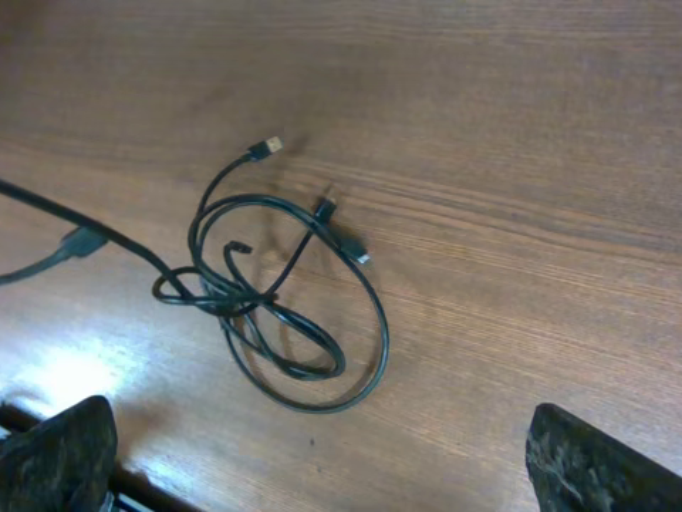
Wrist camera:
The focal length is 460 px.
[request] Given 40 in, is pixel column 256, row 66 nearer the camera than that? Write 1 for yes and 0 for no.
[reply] 1
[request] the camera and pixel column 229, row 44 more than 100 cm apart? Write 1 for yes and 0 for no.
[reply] 0
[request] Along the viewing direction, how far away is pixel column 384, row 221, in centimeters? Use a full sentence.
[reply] From the viewpoint of this photo, pixel column 384, row 221 is 41.9 cm away.
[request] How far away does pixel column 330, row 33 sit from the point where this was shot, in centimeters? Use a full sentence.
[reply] From the viewpoint of this photo, pixel column 330, row 33 is 47.3 cm away.
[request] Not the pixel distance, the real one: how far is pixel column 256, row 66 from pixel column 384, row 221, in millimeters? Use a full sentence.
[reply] Taking depth into account, pixel column 256, row 66 and pixel column 384, row 221 are 232 mm apart.
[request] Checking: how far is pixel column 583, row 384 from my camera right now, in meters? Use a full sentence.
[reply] From the lens, pixel column 583, row 384 is about 0.346 m away.
